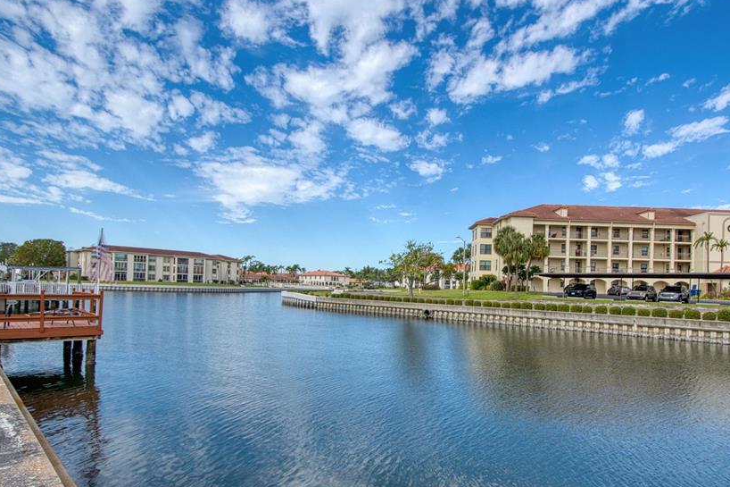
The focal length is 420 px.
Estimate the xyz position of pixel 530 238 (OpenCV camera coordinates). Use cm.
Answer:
(2610, -67, 6521)

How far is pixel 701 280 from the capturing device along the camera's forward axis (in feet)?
212

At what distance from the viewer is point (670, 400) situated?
17.2m

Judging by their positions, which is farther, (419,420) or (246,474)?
(419,420)

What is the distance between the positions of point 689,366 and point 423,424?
20159 mm

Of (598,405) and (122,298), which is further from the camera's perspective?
(122,298)

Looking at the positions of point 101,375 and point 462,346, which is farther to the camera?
point 462,346

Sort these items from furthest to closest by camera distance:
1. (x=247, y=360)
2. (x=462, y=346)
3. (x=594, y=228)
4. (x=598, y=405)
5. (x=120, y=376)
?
(x=594, y=228) → (x=462, y=346) → (x=247, y=360) → (x=120, y=376) → (x=598, y=405)

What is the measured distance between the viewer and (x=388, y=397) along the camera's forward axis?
17.7m

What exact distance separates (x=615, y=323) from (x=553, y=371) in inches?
801

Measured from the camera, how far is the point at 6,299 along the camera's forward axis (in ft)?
70.4

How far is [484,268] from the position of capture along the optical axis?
244 feet

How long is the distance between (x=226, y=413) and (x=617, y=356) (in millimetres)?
25472

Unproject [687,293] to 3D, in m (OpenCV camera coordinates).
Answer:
(37.53, 5.89, 46.82)

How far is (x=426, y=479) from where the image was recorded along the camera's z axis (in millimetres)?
10359

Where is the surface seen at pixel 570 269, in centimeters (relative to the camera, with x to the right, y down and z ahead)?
(3503, 455, 6984)

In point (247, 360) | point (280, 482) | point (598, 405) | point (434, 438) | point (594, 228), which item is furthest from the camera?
point (594, 228)

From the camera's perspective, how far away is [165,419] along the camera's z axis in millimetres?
14433

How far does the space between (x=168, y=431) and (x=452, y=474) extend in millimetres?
8846

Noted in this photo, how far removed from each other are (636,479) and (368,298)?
58254mm

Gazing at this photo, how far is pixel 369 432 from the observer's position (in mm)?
13454

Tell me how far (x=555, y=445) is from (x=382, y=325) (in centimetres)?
3538

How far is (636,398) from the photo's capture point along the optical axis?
17.4m
